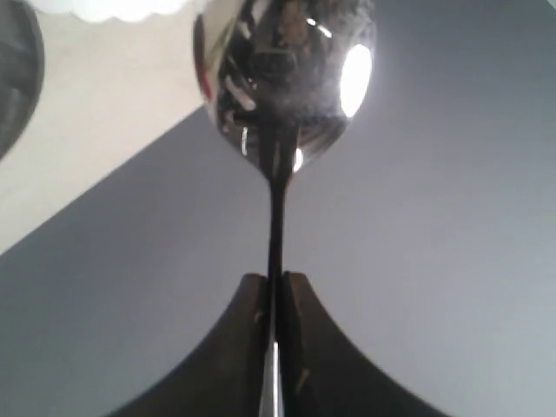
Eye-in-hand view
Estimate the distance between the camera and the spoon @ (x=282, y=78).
0.101 metres
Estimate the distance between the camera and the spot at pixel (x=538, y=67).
0.706 metres
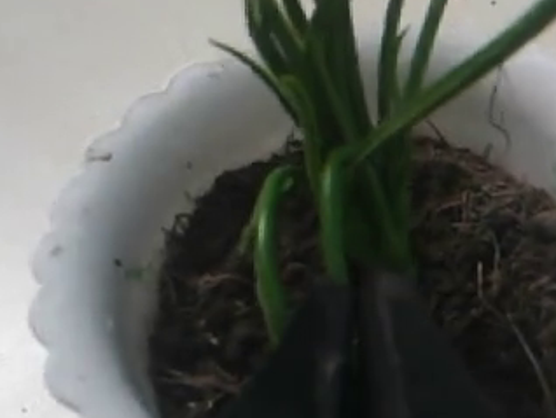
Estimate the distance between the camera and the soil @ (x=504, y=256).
0.183 metres
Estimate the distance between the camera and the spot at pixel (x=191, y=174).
0.184 metres
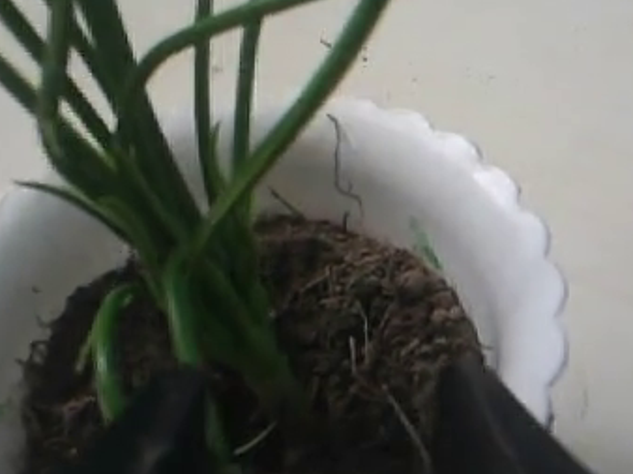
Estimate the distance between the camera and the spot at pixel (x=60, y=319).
0.194 metres
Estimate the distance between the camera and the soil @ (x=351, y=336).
0.199 metres
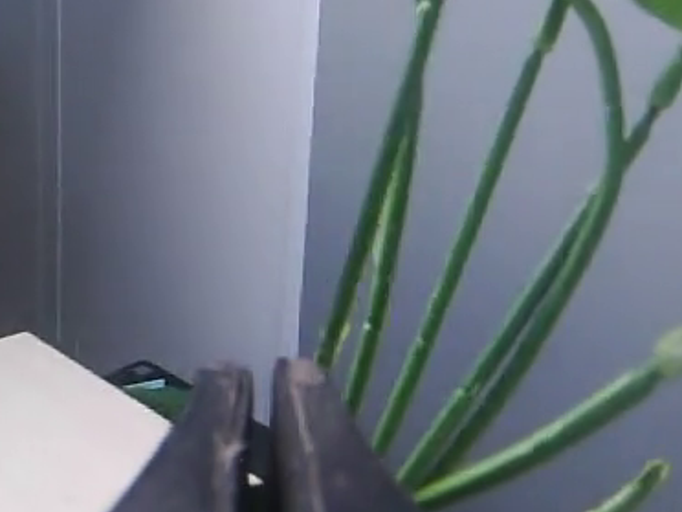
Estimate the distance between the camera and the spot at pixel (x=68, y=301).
1.499 metres
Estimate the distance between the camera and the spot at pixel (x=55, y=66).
1.413 metres
